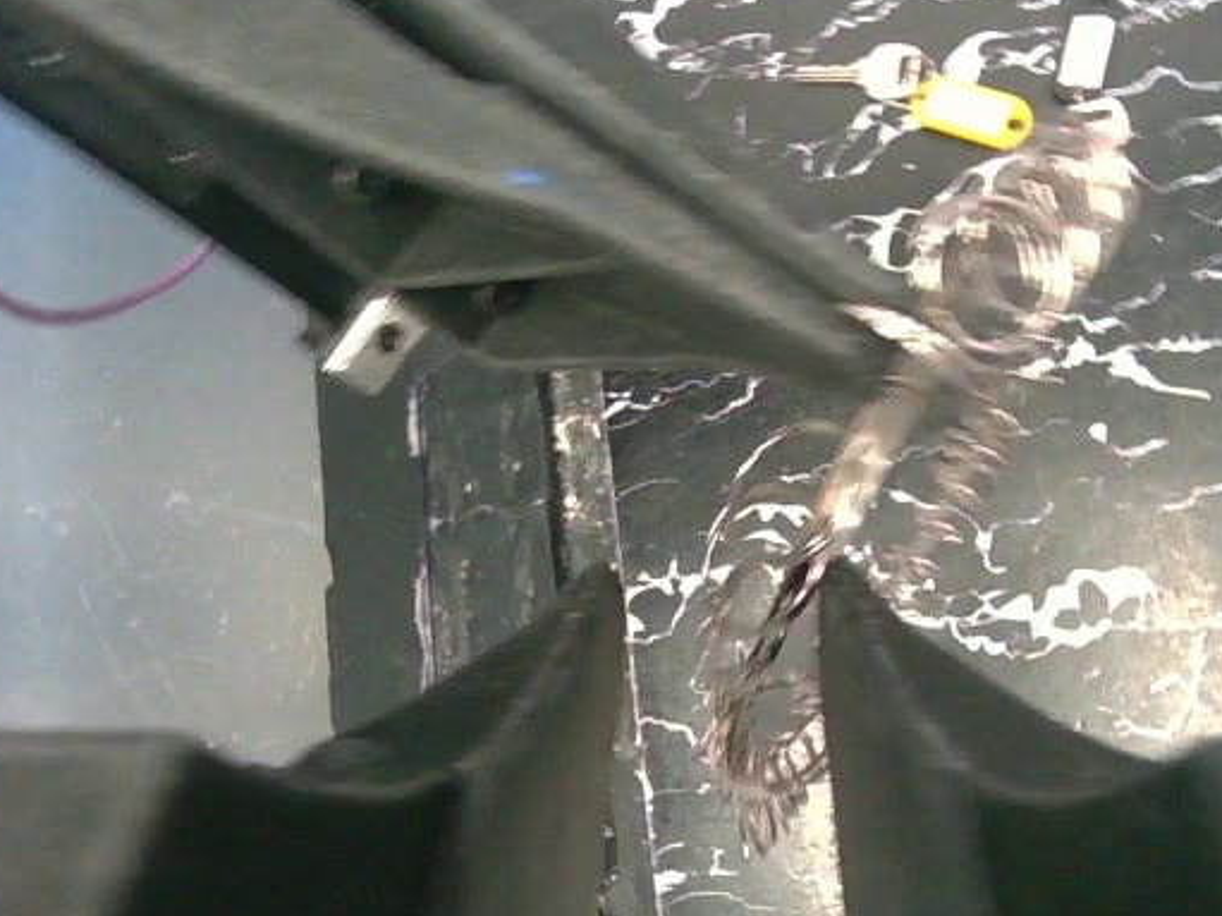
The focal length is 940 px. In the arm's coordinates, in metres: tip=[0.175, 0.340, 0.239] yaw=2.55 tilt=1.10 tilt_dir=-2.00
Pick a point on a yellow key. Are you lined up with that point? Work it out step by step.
Yellow key: pixel (981, 115)
Spot straight below the gripper: (904, 625)
Error right in the picture ~ 0.040 m
Error up in the picture ~ 0.199 m
Picture right, in the arm's axes = (cos(yaw), sin(yaw)) = (cos(2.55), sin(2.55)) = (-0.830, 0.558)
Picture up, in the arm's axes = (-sin(yaw), cos(yaw)) = (-0.558, -0.830)
Move = error right * picture right + error up * picture up = 0.040 * (-0.830, 0.558) + 0.199 * (-0.558, -0.830) = (-0.144, -0.143) m
New position = tip + move = (0.175, 0.340) + (-0.144, -0.143) = (0.031, 0.197) m
Length of the move = sqrt((-0.144)**2 + (-0.143)**2) = 0.203 m
Lined up (within 0.02 m)? 0.203 >= 0.02, so no
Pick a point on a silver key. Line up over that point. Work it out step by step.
Silver key: pixel (897, 68)
Spot straight below the gripper: (904, 625)
Error right in the picture ~ 0.007 m
Error up in the picture ~ 0.229 m
Picture right, in the arm's axes = (cos(yaw), sin(yaw)) = (cos(2.55), sin(2.55)) = (-0.830, 0.558)
Picture up, in the arm's axes = (-sin(yaw), cos(yaw)) = (-0.558, -0.830)
Move = error right * picture right + error up * picture up = 0.007 * (-0.830, 0.558) + 0.229 * (-0.558, -0.830) = (-0.134, -0.186) m
New position = tip + move = (0.175, 0.340) + (-0.134, -0.186) = (0.041, 0.154) m
Length of the move = sqrt((-0.134)**2 + (-0.186)**2) = 0.229 m
Already lined up (within 0.02 m)? 0.229 >= 0.02, so no
